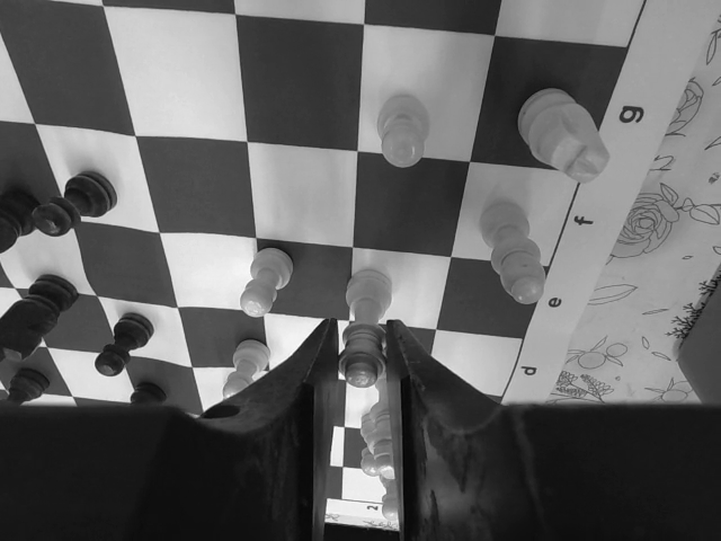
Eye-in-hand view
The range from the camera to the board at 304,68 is 13.3 cm.
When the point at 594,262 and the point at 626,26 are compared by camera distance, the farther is the point at 594,262.
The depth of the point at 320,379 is 11.2 cm.
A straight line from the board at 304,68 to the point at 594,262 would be 12.2 cm long.
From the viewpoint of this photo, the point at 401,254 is 16.8 cm away.
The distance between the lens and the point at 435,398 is 8.2 cm.
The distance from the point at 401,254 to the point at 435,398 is 9.1 cm.
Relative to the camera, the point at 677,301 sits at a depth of 17.2 cm.
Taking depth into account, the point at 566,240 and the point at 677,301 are 5.7 cm apart.
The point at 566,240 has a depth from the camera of 15.9 cm.
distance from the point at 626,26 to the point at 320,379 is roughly 12.6 cm
